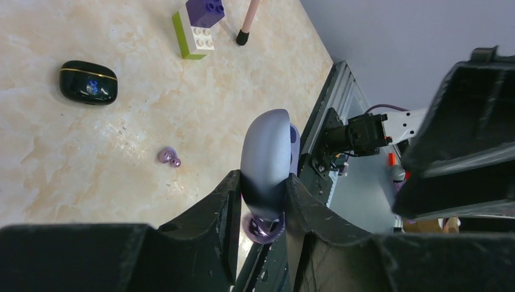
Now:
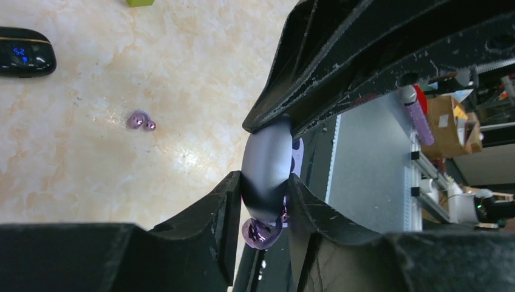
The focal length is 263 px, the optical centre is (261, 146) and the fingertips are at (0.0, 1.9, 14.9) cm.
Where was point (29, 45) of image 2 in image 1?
[101, 80]
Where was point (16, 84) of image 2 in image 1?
[79, 108]
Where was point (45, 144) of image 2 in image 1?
[87, 163]
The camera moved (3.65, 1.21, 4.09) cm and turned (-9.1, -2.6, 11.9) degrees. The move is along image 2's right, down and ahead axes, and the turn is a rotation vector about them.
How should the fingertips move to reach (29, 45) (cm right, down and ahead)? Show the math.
Match in image 1: (101, 80)
Lens distortion: small
Without the rotation = (101, 80) rotated by (9.1, 2.6, -11.9) degrees = (96, 71)
Parallax in x = 96 - 29 = 67 px
Pixels from centre = 96 - 261 = -165 px
Depth = (focal length * move right - pixels from centre * move ahead) / parallax = (263 * 3.65 - (-165) * 4.09) / 67 = (959.95 - (-674.85)) / 67 = 1634.8 / 67 = 24.4 cm
Right of the camera ≈ -21.8 cm
Down from the camera ≈ -9.4 cm
Offset = (right, down, depth) - fingertips = (-21.8, -9.4, 24.4) - (0.0, 1.9, 14.9) = (-21.8, -11.3, 9.5) cm
If I closed now, would that point be between the fingertips? no
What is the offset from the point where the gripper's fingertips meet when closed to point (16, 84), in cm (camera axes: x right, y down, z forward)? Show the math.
Match in image 1: (79, 108)
Lens distortion: small
Without the rotation = (79, 108) rotated by (9.1, 2.6, -11.9) degrees = (84, 104)
Parallax in x = 84 - 16 = 68 px
Pixels from centre = 84 - 261 = -177 px
Depth = (focal length * move right - pixels from centre * move ahead) / parallax = (263 * 3.65 - (-177) * 4.09) / 68 = (959.95 - (-723.93)) / 68 = 1683.88 / 68 = 24.8 cm
Right of the camera ≈ -23.5 cm
Down from the camera ≈ -5.8 cm
Offset = (right, down, depth) - fingertips = (-23.5, -5.8, 24.8) - (0.0, 1.9, 14.9) = (-23.5, -7.7, 9.9) cm
If I closed now, would that point be between the fingertips? no
